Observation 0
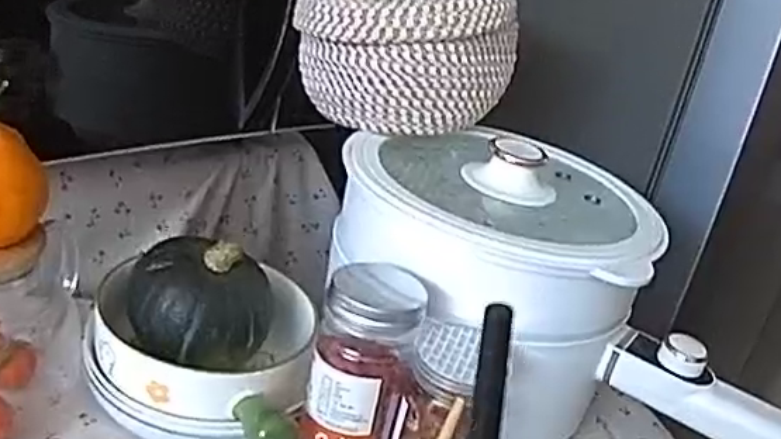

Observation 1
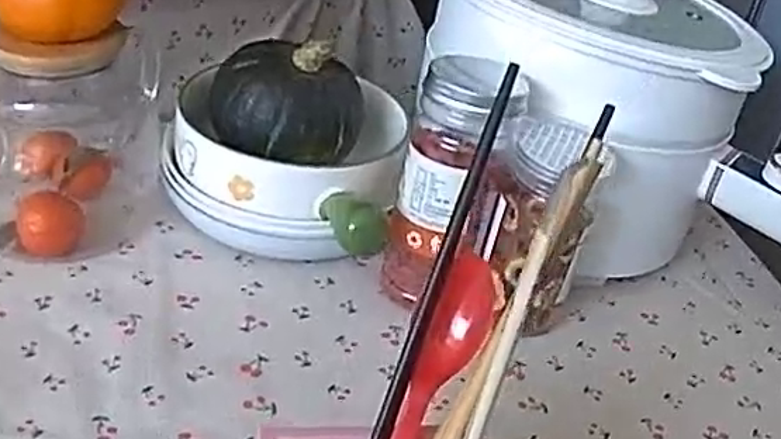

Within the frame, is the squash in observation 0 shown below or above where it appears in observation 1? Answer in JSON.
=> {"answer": "below"}
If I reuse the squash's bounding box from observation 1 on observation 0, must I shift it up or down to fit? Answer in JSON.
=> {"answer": "down"}
